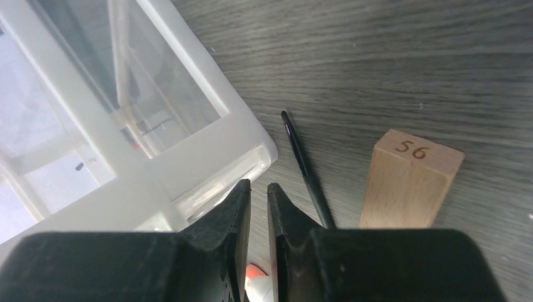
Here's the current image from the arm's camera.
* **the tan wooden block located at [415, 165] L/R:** right
